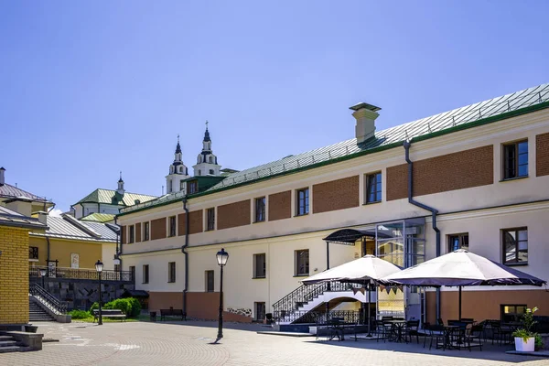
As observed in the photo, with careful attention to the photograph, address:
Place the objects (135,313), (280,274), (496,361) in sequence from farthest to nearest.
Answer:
1. (135,313)
2. (280,274)
3. (496,361)

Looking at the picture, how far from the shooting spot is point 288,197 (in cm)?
3102

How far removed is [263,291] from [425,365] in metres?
18.6

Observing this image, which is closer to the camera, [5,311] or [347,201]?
[5,311]

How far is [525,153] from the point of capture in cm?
2119

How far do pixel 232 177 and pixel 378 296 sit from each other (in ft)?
51.2

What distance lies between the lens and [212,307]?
35.6 meters

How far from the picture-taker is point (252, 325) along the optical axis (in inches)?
1196

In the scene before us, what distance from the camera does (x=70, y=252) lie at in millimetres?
50594

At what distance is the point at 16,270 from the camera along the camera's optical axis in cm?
1845

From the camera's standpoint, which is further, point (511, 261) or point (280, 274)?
point (280, 274)

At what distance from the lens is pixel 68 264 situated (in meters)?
50.1

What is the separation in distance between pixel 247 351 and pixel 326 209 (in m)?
12.2

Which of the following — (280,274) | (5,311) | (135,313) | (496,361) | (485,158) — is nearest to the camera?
(496,361)

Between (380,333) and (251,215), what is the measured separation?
12.6 metres

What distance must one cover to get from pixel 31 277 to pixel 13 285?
2205 centimetres

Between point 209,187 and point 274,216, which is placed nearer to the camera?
point 274,216

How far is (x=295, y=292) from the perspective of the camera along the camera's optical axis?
1140 inches

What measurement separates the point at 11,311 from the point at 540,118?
670 inches

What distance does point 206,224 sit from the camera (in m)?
37.1

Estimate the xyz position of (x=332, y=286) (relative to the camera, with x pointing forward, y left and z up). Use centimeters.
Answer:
(2673, -242, -432)

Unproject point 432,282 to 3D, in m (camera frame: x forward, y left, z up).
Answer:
(17.34, -4.26, -2.68)

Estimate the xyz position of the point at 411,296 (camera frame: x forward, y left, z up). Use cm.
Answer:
(2394, -510, -424)
